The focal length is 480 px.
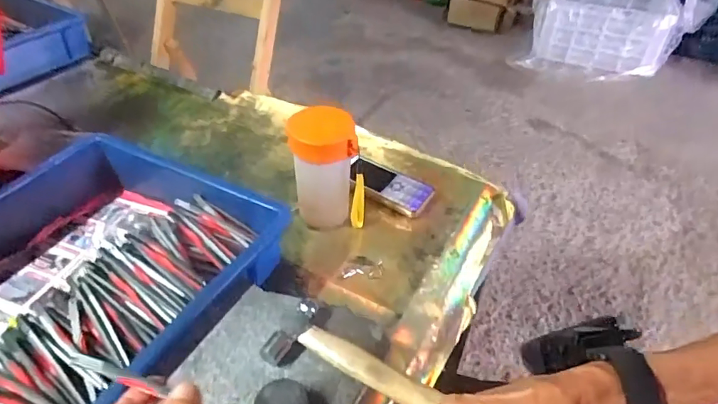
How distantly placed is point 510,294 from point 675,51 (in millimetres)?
1562

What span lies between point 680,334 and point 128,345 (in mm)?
1137

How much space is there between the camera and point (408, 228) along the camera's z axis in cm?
58.7

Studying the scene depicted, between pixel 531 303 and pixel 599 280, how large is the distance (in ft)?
0.634

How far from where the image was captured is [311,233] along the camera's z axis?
0.567 meters

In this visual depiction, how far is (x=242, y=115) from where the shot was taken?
2.457 ft

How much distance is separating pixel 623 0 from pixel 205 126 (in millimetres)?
2035

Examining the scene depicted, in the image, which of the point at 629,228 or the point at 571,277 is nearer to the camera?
the point at 571,277

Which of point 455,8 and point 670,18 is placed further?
point 455,8

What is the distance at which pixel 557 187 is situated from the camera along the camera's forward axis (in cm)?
144.2

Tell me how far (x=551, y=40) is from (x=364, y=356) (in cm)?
207.1

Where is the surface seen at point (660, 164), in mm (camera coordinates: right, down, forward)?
(919, -114, 1465)

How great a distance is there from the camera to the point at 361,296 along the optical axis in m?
0.502

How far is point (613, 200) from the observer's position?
1408 mm

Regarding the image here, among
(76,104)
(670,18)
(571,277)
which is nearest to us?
(76,104)

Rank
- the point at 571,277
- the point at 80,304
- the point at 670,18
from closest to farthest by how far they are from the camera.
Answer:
1. the point at 80,304
2. the point at 571,277
3. the point at 670,18

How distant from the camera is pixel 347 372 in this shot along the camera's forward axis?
36.6 cm

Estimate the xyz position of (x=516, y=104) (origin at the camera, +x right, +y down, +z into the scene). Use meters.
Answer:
(0.602, -0.371, 1.839)

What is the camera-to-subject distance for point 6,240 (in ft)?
1.721

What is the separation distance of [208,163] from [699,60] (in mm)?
2251

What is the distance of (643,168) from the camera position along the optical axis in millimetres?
1461

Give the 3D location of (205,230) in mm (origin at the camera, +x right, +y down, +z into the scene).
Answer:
(-159, 30, 498)

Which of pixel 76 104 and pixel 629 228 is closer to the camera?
pixel 76 104
